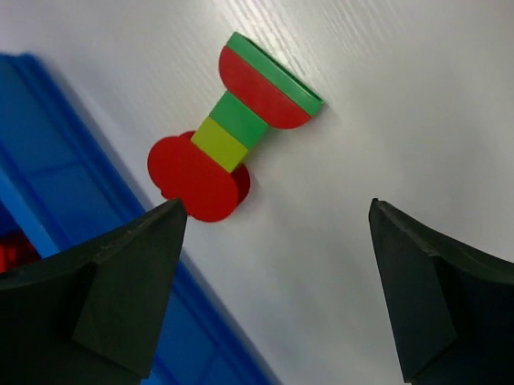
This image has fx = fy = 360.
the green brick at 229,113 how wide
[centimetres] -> Close to 1.9 cm.
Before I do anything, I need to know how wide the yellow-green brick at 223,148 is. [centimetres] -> About 1.8 cm across.
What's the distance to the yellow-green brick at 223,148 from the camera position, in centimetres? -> The depth is 21.1 cm.
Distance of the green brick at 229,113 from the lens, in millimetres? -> 206 mm or so.
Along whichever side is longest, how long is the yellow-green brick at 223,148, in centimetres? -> That's around 3.2 cm.
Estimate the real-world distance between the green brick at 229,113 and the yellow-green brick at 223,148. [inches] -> Around 0.8 in, point to point.
